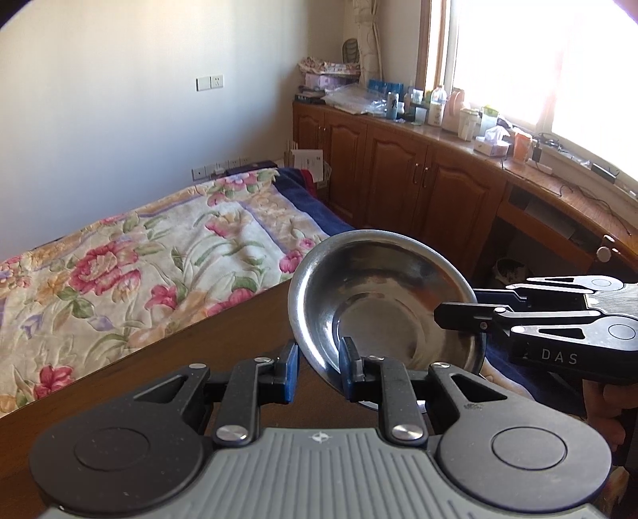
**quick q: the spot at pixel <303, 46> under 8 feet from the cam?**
Yes

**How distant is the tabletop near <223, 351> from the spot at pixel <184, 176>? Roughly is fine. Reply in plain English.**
The vector from the spot at pixel <184, 176> to the tabletop near <223, 351> has a length of 6 feet.

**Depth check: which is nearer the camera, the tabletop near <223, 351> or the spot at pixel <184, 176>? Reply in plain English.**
Of the tabletop near <223, 351> and the spot at pixel <184, 176>, the lower depth value goes to the tabletop near <223, 351>.

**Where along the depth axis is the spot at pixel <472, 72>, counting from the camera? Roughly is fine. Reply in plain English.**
The spot at pixel <472, 72> has a depth from the camera of 4 feet.

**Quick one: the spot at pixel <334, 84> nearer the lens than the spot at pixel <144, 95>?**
No

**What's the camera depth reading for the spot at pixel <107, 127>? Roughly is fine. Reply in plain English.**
The image puts the spot at pixel <107, 127> at a depth of 4 feet.

